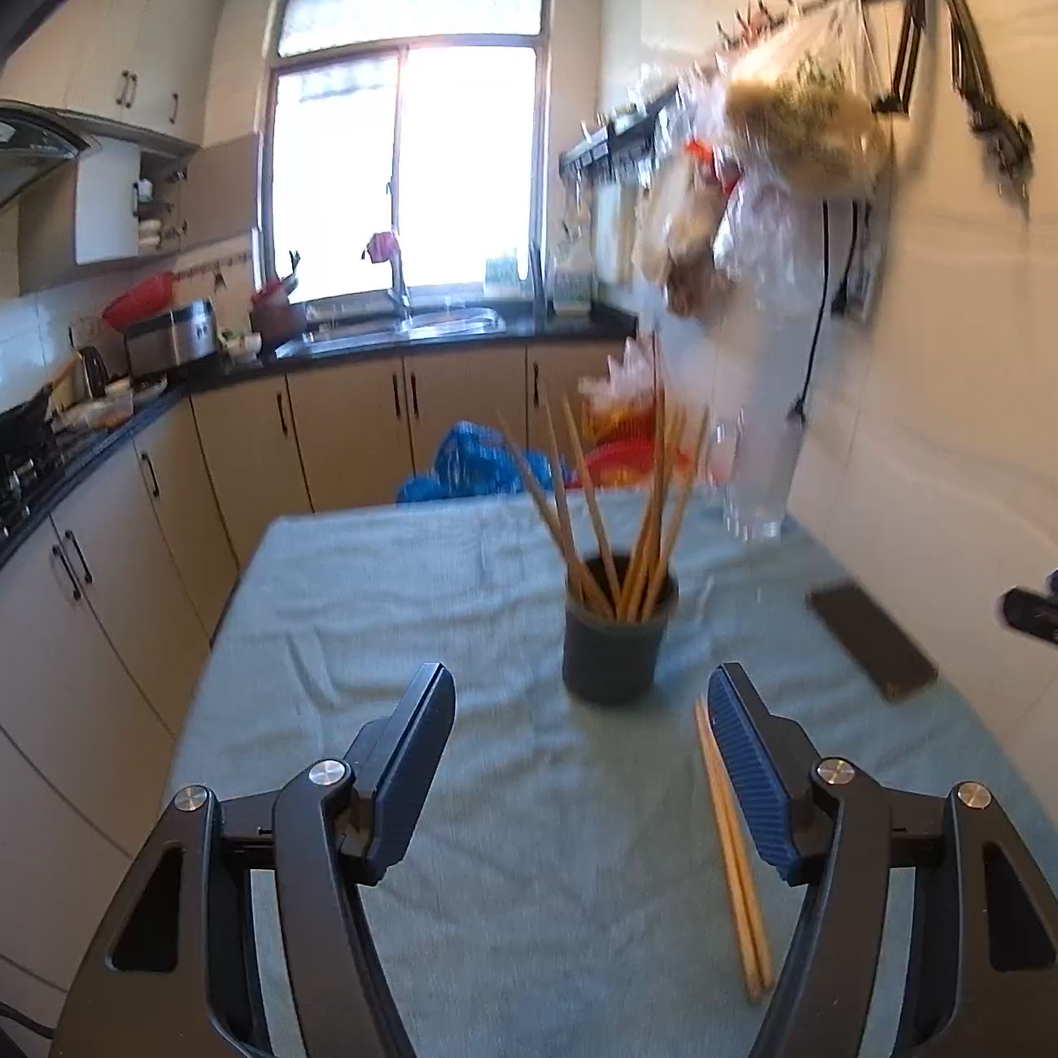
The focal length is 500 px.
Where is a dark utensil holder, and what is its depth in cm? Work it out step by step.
Pixel: (611, 659)
Edges: (565, 634), (662, 639)
Span in pixels = sqrt((662 - 565)^2 + (639 - 634)^2) = 97 px
True span: about 7.0 cm
Depth = focal length * true span / span in pixels = 500 * 7.0 / 97 = 36.1 cm
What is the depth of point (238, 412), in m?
1.224
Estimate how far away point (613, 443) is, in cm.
134.7
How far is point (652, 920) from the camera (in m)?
0.234
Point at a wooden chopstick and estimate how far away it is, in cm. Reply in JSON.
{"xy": [724, 824], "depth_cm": 28.8}
